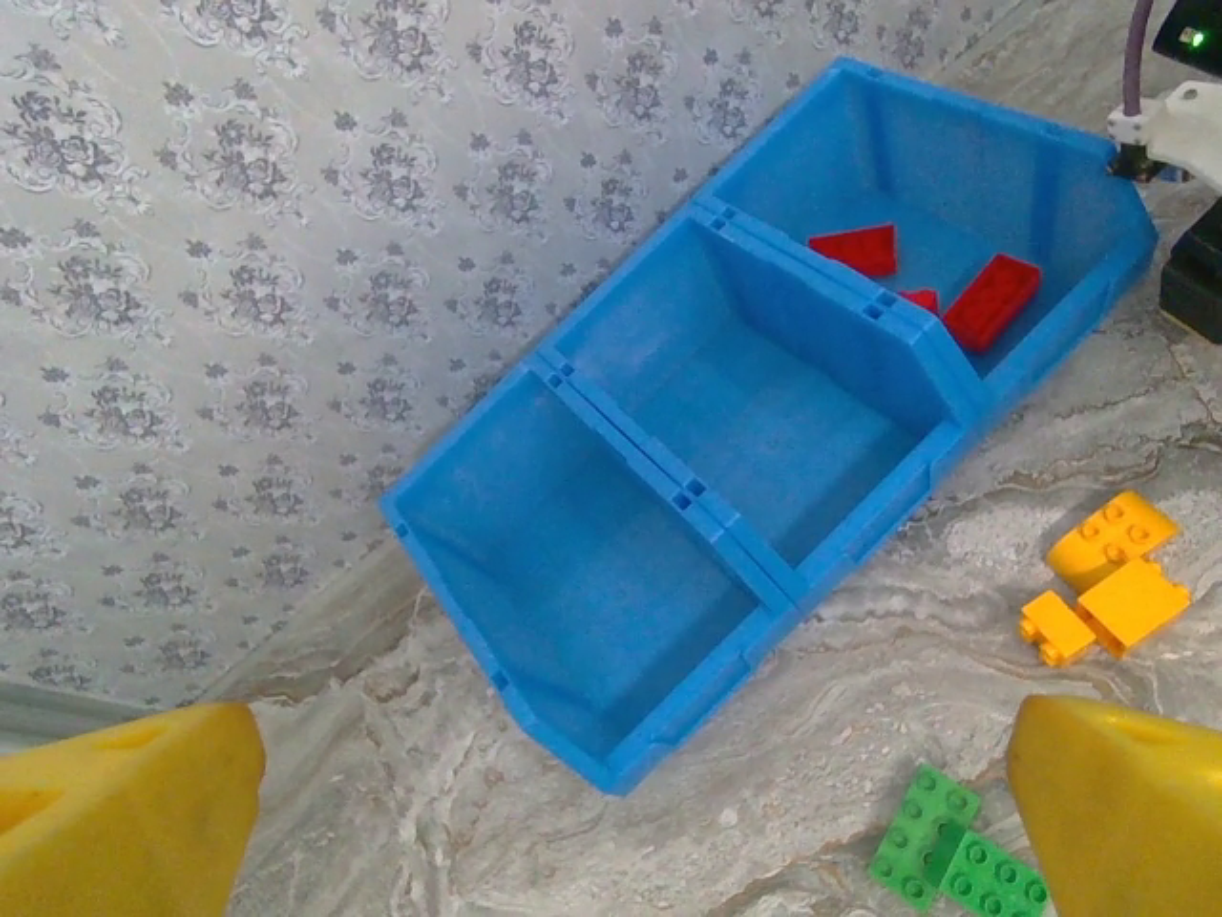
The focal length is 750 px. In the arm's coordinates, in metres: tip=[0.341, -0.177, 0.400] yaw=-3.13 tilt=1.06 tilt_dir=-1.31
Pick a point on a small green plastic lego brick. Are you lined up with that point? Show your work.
Small green plastic lego brick: pixel (940, 807)
Going straight down, the gripper lands at: (915, 881)
Offset right in the image ≈ 0.018 m
Offset up in the image ≈ 0.034 m
Image right, in the arm's axes = (cos(yaw), sin(yaw)) = (cos(-3.13), sin(-3.13)) = (-1.000, -0.012)
Image up, in the arm's axes = (-sin(yaw), cos(yaw)) = (0.012, -1.000)
Move = offset right × image right + offset up × image up = 0.018 × (-1.000, -0.012) + 0.034 × (0.012, -1.000) = (-0.018, -0.034) m
Goal = tip + move = (0.341, -0.177) + (-0.018, -0.034) = (0.323, -0.211) m
Distance to move = √((-0.018)² + (-0.034)²) = 0.038 m
Lined up (within 0.02 m)? 0.038 ≥ 0.02, so no
